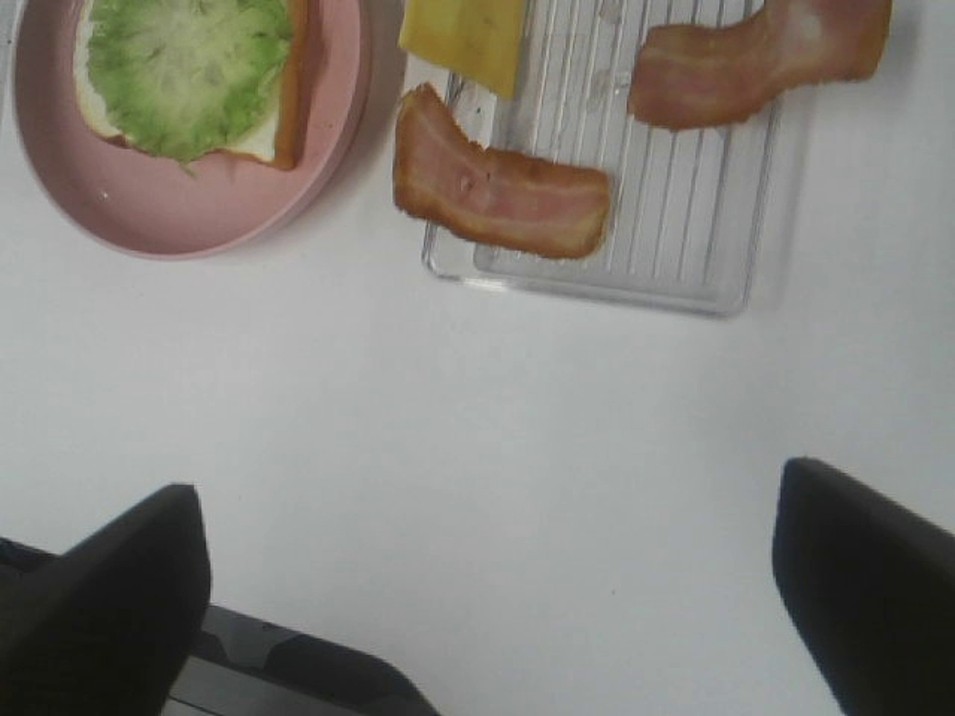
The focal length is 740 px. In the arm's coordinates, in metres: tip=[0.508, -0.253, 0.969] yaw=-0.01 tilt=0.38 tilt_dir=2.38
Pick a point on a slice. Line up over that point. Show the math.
Slice: pixel (509, 200)
Spot straight below the gripper: (607, 349)
Gap right in the image ≈ -0.046 m
Gap up in the image ≈ 0.068 m
Image right, in the arm's axes = (cos(yaw), sin(yaw)) = (cos(-0.01), sin(-0.01)) = (1.000, -0.010)
Image up, in the arm's axes = (-sin(yaw), cos(yaw)) = (0.010, 1.000)
Move = gap right · image right + gap up · image up = -0.046 · (1.000, -0.010) + 0.068 · (0.010, 1.000) = (-0.045, 0.068) m
Goal = tip + move = (0.508, -0.253) + (-0.045, 0.068) = (0.463, -0.185) m
Length of the move = √((-0.045)² + 0.068²) = 0.082 m
Already lined up (within 0.02 m)? 0.082 ≥ 0.02, so no
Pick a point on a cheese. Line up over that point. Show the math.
Cheese: pixel (463, 36)
Spot straight below the gripper: (607, 349)
Gap right in the image ≈ -0.059 m
Gap up in the image ≈ 0.131 m
Image right, in the arm's axes = (cos(yaw), sin(yaw)) = (cos(-0.01), sin(-0.01)) = (1.000, -0.010)
Image up, in the arm's axes = (-sin(yaw), cos(yaw)) = (0.010, 1.000)
Move = gap right · image right + gap up · image up = -0.059 · (1.000, -0.010) + 0.131 · (0.010, 1.000) = (-0.058, 0.132) m
Goal = tip + move = (0.508, -0.253) + (-0.058, 0.132) = (0.450, -0.121) m
Length of the move = √((-0.058)² + 0.132²) = 0.144 m
Already lined up (within 0.02 m)? 0.144 ≥ 0.02, so no
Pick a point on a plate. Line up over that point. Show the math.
Plate: pixel (138, 202)
Spot straight below the gripper: (607, 349)
Gap right in the image ≈ -0.255 m
Gap up in the image ≈ 0.068 m
Image right, in the arm's axes = (cos(yaw), sin(yaw)) = (cos(-0.01), sin(-0.01)) = (1.000, -0.010)
Image up, in the arm's axes = (-sin(yaw), cos(yaw)) = (0.010, 1.000)
Move = gap right · image right + gap up · image up = -0.255 · (1.000, -0.010) + 0.068 · (0.010, 1.000) = (-0.254, 0.071) m
Goal = tip + move = (0.508, -0.253) + (-0.254, 0.071) = (0.254, -0.182) m
Length of the move = √((-0.254)² + 0.071²) = 0.264 m
Already lined up (within 0.02 m)? 0.264 ≥ 0.02, so no
